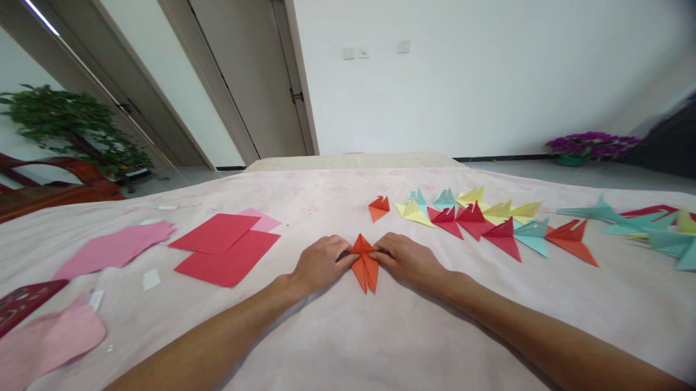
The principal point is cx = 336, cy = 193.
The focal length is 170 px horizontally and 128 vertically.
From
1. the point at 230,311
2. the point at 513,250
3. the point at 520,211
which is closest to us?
the point at 230,311

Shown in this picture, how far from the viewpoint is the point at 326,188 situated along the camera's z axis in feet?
1.952

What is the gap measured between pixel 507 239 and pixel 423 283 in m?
0.254

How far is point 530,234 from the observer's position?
0.349m

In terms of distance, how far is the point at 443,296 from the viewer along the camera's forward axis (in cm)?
23.2

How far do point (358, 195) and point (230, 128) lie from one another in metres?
1.791

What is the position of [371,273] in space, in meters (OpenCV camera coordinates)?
(0.060, 0.184, 0.293)

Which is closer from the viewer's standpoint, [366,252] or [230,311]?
[230,311]

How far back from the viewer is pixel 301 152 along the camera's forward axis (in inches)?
91.24

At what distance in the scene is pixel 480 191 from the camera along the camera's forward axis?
44.1 centimetres

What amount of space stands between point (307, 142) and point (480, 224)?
86.49 inches

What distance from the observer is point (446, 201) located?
468 millimetres

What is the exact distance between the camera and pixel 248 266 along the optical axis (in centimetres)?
33.1

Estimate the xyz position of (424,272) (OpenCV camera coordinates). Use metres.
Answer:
(0.129, 0.156, 0.250)

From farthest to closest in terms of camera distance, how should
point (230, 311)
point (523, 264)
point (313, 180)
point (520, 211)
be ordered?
1. point (313, 180)
2. point (520, 211)
3. point (523, 264)
4. point (230, 311)

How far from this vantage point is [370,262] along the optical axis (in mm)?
309

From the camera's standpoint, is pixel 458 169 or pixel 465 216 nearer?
pixel 465 216

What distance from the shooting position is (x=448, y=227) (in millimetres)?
390

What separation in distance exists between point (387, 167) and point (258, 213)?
56.1cm

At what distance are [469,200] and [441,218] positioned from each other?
144mm

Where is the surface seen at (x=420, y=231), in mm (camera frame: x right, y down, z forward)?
(188, 115, 381)

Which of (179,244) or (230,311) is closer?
(230,311)

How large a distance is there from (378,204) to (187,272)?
1.469ft
